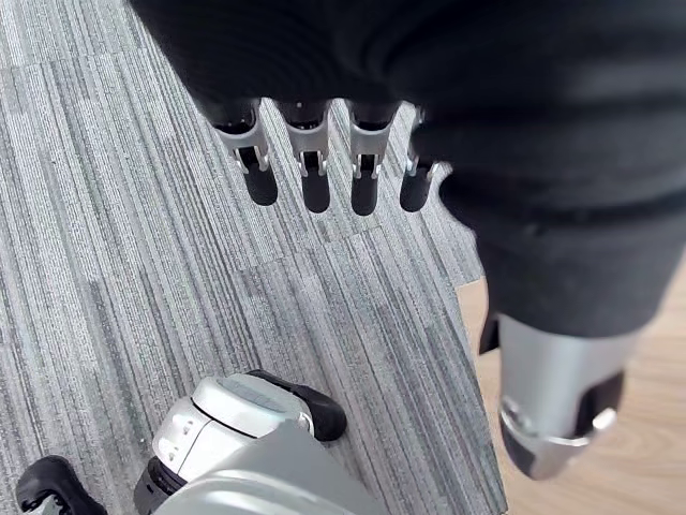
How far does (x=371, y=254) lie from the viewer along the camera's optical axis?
649 millimetres

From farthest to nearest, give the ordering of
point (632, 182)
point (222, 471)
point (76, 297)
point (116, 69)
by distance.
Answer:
point (116, 69) > point (76, 297) > point (222, 471) > point (632, 182)

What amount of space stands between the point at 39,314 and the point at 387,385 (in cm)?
56.6

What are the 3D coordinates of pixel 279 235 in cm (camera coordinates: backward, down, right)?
(-60.9, -5.6, -13.9)

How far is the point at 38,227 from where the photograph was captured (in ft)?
1.702

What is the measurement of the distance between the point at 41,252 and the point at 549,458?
695 millimetres

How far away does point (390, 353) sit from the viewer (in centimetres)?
61.1

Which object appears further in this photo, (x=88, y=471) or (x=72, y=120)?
(x=72, y=120)

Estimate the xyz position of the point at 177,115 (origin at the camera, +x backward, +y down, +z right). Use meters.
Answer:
(-0.614, -0.282, -0.331)

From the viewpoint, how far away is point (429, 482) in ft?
1.884

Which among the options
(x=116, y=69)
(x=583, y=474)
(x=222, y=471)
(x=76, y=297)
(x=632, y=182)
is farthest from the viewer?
(x=116, y=69)

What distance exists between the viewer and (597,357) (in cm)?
5.6

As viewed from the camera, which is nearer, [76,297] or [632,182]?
[632,182]

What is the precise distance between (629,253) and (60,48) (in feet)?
2.925

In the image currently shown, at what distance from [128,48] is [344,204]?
50.6cm

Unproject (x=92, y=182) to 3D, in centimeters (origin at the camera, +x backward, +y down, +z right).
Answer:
(-55.4, -14.0, -44.3)

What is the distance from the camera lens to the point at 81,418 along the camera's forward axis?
18.46 inches

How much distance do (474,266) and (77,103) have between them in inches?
32.19

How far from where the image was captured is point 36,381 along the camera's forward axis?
467 mm

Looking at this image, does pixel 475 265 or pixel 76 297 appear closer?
pixel 76 297

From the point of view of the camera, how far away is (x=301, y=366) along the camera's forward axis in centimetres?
56.5

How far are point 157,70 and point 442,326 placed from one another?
0.744 m

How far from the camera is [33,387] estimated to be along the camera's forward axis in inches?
18.24
